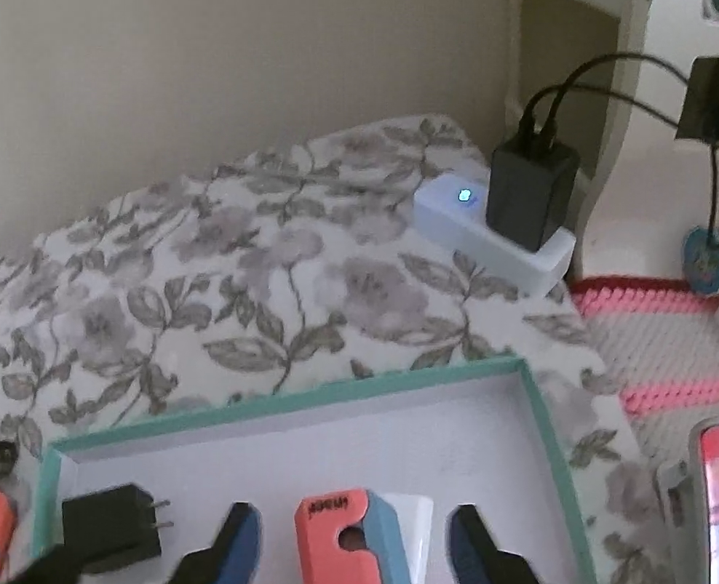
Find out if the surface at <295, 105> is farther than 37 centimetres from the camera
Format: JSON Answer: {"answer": true}
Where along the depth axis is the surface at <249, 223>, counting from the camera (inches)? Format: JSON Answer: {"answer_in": 14.7}
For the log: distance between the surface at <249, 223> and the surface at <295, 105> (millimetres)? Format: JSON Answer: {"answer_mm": 184}
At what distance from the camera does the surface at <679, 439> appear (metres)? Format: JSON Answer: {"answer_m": 0.218}
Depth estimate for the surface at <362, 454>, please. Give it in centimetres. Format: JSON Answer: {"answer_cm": 22.6}
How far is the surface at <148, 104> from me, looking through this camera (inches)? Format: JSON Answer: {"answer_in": 17.0}
